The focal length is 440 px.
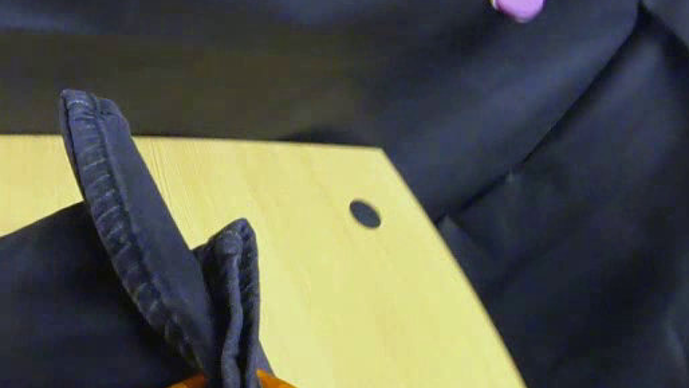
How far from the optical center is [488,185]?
2.762 ft

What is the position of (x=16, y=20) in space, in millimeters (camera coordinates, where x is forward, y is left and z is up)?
(238, 246, 161)

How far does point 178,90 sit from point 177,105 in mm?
25

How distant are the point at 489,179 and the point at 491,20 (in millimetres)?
423

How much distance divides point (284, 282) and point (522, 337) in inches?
26.71

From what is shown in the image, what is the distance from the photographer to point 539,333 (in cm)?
85.2

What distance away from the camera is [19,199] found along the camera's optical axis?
1.146 feet

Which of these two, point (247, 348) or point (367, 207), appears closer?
point (247, 348)

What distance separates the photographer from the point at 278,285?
0.431 meters

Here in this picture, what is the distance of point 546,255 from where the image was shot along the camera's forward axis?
833mm

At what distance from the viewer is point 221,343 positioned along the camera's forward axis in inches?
5.10

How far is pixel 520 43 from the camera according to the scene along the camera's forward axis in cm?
53.2

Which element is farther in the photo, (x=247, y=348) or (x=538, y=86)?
(x=538, y=86)

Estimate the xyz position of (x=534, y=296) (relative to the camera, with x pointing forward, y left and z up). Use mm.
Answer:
(881, -439, -250)

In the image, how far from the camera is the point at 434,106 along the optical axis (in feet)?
1.937

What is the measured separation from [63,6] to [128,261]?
10.69 inches

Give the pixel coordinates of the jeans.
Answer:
[19,359]

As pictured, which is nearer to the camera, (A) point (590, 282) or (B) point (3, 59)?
(B) point (3, 59)
